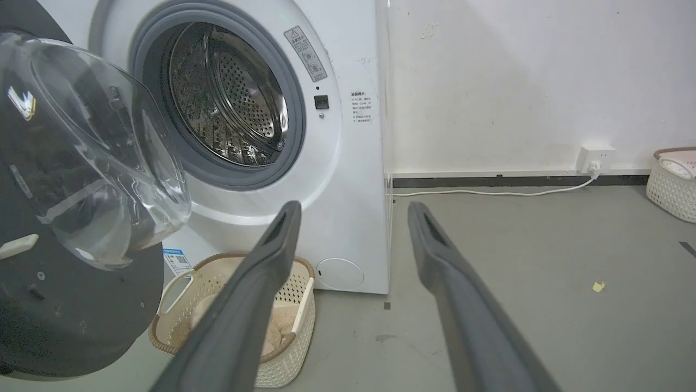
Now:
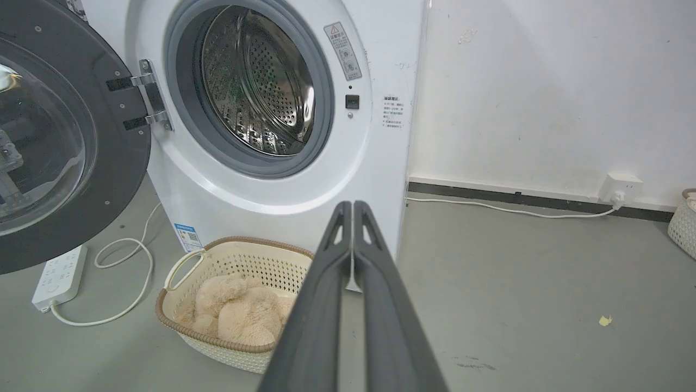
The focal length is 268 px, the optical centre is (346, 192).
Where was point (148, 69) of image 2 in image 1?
[116, 95]
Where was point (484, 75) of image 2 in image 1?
[450, 66]
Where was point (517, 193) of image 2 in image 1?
[499, 175]
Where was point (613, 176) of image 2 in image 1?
[587, 147]
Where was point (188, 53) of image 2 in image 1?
[155, 74]
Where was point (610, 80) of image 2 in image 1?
[570, 56]
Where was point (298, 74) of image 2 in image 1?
[270, 85]
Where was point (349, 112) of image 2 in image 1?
[320, 113]
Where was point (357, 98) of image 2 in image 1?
[326, 98]
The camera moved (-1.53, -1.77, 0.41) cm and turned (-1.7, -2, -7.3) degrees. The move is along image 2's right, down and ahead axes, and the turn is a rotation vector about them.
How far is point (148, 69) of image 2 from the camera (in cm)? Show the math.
In image 1: (116, 95)
Lens distortion: too large to triangulate
Depth by eye ≈ 50.1 cm
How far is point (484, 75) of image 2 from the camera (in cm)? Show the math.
In image 1: (450, 66)
Lens distortion: small
Without the rotation = (450, 66) rotated by (1.7, 2, 7.3) degrees = (479, 69)
Shift in y = 69 - 75 = -6 px, too small to triangulate
Depth by eye ≈ 79.7 cm
